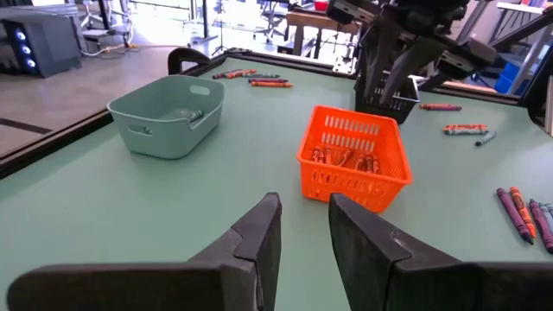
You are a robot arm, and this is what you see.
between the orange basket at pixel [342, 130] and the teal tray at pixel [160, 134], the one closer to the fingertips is the teal tray.
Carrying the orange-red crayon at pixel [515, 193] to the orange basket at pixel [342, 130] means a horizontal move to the left in the frame.
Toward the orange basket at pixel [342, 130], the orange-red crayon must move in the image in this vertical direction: up.
